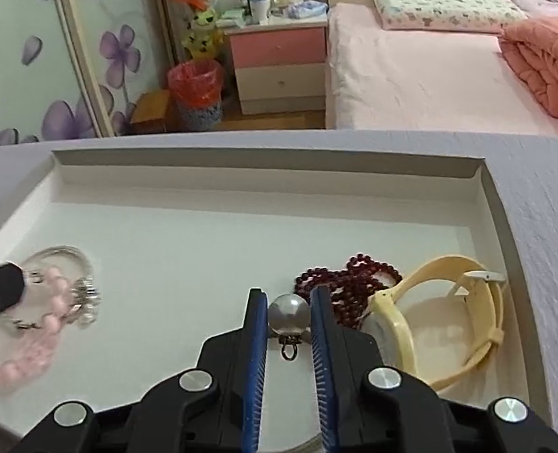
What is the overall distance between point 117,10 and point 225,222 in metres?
1.692

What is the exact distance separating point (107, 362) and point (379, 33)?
1579 mm

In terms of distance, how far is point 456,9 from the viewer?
138.8 cm

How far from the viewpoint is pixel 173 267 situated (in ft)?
0.779

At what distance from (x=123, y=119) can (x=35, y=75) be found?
1.878 feet

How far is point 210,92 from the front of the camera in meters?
1.802

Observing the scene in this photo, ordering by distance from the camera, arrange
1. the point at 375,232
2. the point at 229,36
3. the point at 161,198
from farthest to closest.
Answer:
1. the point at 229,36
2. the point at 161,198
3. the point at 375,232

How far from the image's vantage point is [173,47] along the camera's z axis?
6.780 ft

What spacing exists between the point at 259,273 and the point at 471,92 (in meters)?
1.057

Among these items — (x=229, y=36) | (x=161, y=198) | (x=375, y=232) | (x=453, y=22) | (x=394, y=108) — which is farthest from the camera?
(x=229, y=36)

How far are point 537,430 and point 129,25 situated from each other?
6.462ft

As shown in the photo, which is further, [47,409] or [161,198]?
[161,198]

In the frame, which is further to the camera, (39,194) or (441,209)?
(39,194)

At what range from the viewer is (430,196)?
0.250 m

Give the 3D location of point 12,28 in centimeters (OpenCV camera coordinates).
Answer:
(-82.3, -58.4, 95.4)

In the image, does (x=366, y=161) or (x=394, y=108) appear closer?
(x=366, y=161)

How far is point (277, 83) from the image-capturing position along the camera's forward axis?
1.851 metres

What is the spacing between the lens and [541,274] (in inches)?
7.93

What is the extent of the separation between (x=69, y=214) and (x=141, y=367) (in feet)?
0.519

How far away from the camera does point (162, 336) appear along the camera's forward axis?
20.1 cm

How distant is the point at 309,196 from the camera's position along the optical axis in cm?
26.9

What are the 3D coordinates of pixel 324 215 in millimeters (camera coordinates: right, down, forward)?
(28, -7, 256)

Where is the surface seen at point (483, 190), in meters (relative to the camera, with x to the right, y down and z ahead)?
(0.123, -0.020, 0.227)
